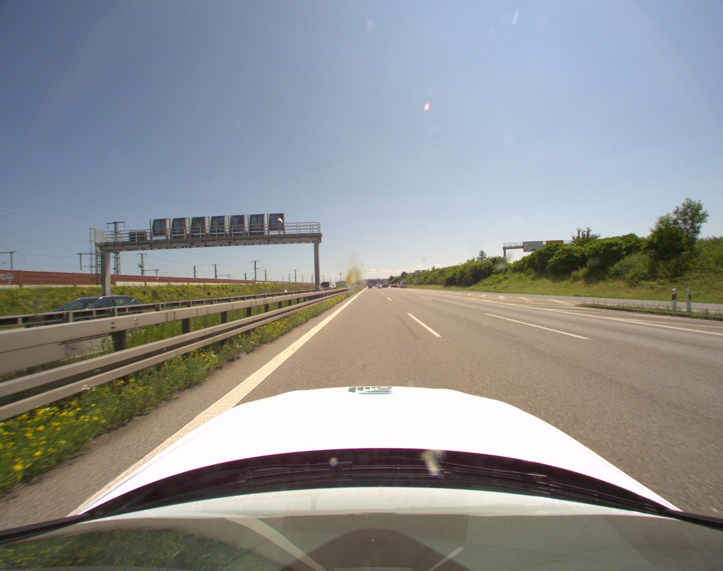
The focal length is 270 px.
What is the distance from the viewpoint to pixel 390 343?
679 cm

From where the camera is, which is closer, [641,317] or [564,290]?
[641,317]

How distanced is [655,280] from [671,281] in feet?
5.41

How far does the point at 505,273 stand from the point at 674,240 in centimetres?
2896

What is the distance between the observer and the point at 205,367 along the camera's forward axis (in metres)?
4.45

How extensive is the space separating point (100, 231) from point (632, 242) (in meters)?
55.2

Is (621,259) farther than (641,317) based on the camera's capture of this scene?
Yes

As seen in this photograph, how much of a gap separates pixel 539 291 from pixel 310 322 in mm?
33981

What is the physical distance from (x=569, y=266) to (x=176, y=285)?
205 feet

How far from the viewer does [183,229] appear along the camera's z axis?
1021 inches

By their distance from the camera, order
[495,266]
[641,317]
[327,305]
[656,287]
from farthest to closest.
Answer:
[495,266] > [656,287] > [327,305] > [641,317]

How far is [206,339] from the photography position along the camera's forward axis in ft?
16.6

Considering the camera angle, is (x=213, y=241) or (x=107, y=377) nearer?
(x=107, y=377)

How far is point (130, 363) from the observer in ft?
11.4

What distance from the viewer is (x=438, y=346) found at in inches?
252

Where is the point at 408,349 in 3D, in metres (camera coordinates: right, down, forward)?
(0.96, 1.47, 6.18)

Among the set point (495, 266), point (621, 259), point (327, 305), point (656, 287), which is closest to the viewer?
point (327, 305)

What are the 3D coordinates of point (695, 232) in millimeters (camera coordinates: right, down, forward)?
(30214, -4675, 24854)

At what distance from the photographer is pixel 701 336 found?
6.99 meters

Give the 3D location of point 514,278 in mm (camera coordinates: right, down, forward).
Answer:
(26467, -955, 48280)

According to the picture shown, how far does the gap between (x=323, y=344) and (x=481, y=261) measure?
199 ft

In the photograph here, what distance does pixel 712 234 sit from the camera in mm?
23729

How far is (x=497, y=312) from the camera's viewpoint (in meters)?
13.5
